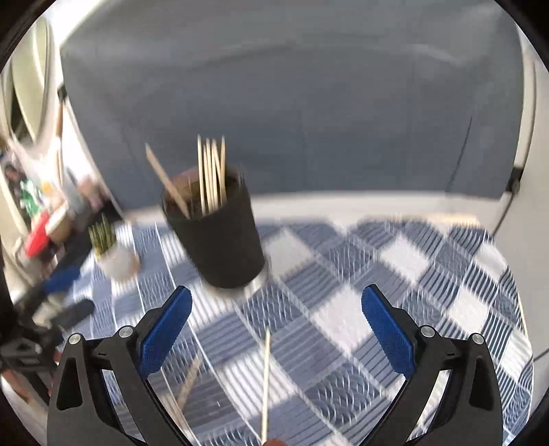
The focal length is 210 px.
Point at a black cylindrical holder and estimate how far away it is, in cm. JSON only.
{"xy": [222, 243], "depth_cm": 23.4}
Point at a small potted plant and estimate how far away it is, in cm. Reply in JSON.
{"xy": [117, 260], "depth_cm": 32.1}
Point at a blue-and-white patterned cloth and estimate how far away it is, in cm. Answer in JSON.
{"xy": [332, 384], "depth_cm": 19.0}
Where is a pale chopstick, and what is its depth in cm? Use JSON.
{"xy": [267, 333], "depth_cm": 25.3}
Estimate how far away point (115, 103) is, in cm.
31.2
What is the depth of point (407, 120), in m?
0.288
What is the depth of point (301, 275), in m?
0.313
